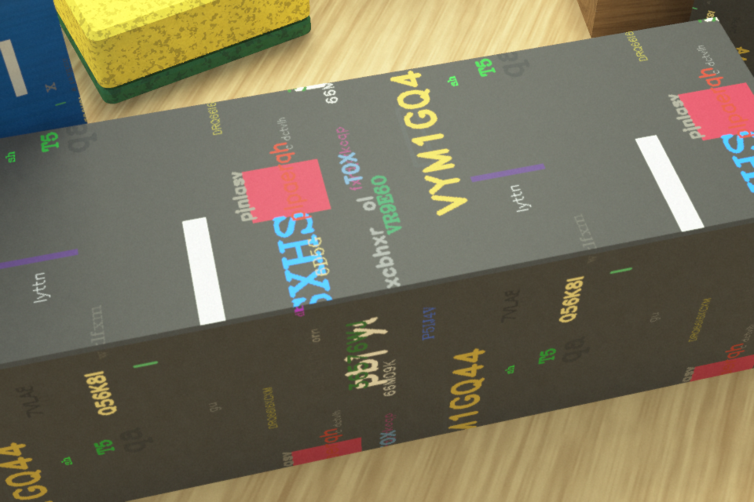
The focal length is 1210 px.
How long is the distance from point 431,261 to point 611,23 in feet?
0.56

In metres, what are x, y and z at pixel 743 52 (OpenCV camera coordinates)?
(0.111, -0.060, 0.366)

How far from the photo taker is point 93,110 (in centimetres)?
38.4

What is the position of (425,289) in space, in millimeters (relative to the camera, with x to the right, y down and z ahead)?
(10, 8, 258)

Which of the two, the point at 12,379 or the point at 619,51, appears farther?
the point at 619,51

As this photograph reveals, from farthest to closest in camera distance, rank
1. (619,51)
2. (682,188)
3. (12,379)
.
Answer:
(619,51)
(682,188)
(12,379)

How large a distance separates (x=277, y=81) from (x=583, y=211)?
0.15 meters

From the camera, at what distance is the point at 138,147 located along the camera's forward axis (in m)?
0.28

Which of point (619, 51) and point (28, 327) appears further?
point (619, 51)

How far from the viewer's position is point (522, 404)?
0.31 m

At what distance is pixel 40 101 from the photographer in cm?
28.7

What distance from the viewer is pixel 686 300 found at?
287mm

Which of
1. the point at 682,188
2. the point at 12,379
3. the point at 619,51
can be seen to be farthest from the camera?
the point at 619,51

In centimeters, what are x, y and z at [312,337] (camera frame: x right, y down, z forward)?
(-1.4, 1.9, 26.2)

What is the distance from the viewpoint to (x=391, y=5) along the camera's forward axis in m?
0.41

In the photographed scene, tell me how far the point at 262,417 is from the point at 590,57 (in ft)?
0.39

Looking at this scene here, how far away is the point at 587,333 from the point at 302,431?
7.2cm

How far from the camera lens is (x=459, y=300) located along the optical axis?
0.868 ft

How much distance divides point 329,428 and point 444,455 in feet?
0.11

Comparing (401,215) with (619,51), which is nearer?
(401,215)

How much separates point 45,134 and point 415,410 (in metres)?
0.11

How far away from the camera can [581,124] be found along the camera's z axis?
0.29m

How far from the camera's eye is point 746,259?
0.914 feet
